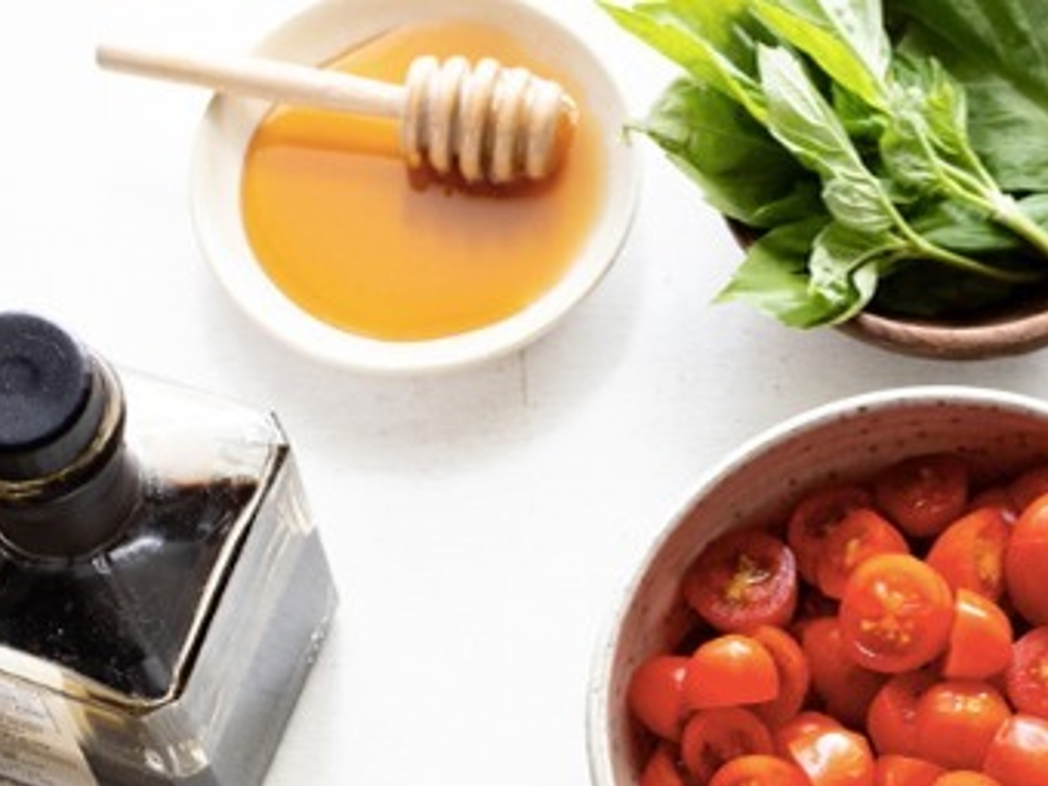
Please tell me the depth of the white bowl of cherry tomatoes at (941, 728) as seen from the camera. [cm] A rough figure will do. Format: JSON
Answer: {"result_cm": 90}
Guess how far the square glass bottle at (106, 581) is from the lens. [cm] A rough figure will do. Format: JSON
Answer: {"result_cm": 87}
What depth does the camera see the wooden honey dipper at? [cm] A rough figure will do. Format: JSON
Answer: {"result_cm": 97}
